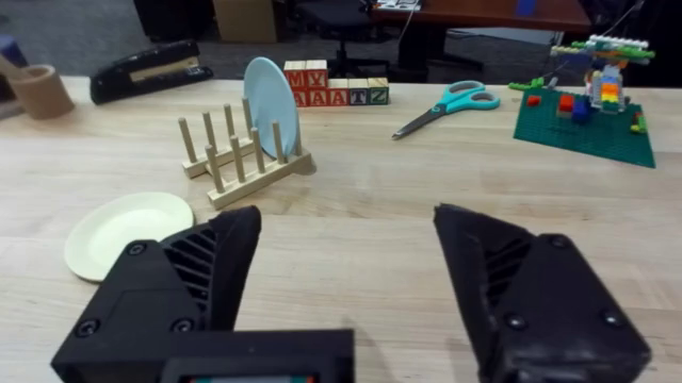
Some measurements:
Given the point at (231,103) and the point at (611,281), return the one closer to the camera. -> point at (611,281)
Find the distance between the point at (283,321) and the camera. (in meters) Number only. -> 0.313
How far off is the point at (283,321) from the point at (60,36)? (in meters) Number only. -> 3.749
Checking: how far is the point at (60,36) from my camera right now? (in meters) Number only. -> 3.063
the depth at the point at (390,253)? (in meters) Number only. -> 0.366
